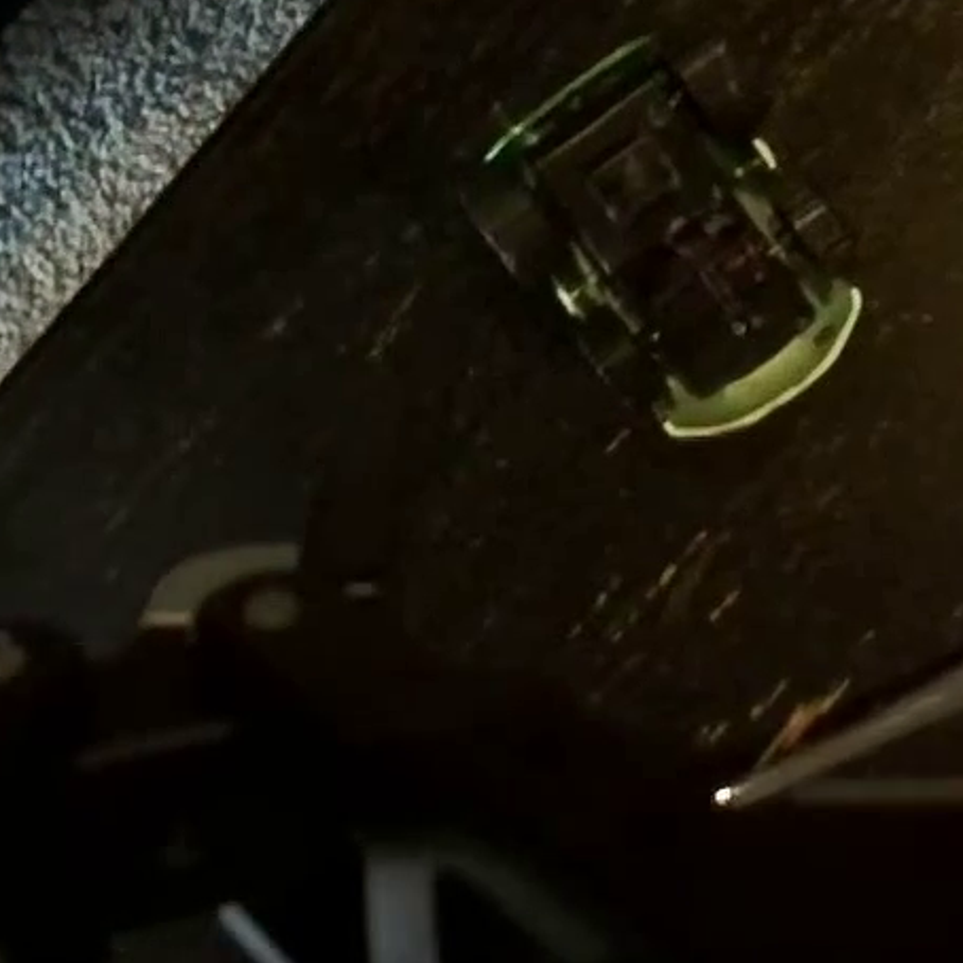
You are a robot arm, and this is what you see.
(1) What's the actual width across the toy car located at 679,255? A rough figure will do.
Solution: about 6 cm
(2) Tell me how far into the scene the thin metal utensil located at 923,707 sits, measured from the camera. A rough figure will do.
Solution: about 39 cm
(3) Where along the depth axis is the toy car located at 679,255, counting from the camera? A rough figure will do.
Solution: about 35 cm
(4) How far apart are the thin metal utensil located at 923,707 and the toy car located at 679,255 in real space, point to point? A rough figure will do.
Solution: about 13 cm
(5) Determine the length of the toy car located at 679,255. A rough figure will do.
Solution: about 9 cm
